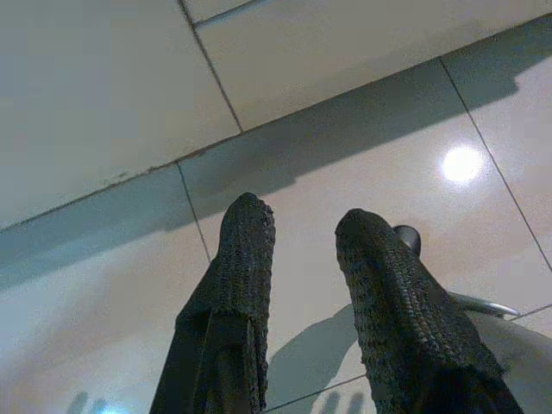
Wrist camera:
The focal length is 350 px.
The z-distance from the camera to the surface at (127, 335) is 66.0 centimeters.
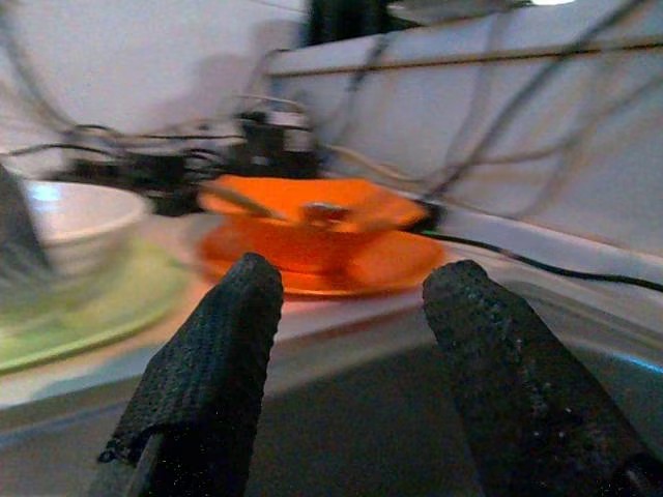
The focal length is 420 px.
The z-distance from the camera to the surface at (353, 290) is 31.0 centimeters.
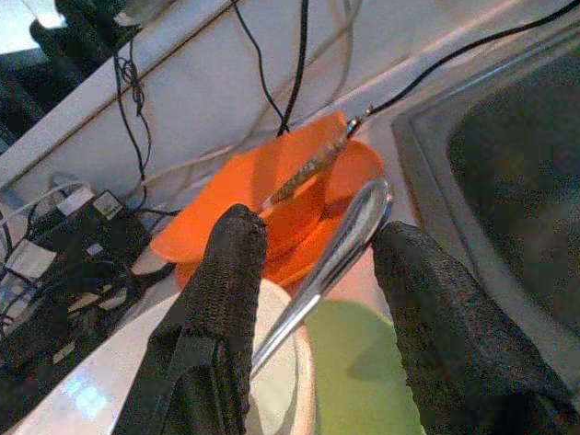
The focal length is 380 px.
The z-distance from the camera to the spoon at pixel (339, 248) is 10.3 centimeters.
